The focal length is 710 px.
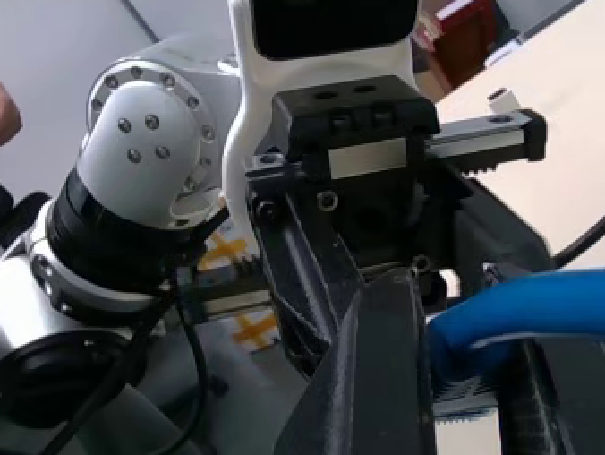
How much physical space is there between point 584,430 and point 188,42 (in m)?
0.24

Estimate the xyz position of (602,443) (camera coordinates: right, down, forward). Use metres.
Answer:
(0.027, 0.020, 0.061)

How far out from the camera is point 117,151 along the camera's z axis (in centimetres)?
26.9

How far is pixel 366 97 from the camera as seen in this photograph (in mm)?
167

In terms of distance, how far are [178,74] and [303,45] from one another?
0.10 metres

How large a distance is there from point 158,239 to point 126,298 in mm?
38

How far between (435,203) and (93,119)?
0.16 metres

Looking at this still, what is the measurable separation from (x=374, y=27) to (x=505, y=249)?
69 mm

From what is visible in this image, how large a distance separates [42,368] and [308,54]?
8.26 inches

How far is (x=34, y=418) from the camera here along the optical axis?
33.1cm

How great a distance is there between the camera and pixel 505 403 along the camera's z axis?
7.7 cm

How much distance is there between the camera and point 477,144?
166 mm

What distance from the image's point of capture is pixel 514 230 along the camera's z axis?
0.463ft

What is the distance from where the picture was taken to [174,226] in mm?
294

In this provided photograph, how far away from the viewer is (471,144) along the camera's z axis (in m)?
0.17

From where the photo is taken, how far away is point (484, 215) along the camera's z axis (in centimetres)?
14.9

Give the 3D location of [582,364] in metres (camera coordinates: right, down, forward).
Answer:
(0.028, 0.014, 0.068)

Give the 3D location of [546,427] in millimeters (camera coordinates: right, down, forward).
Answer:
(23, 19, 64)
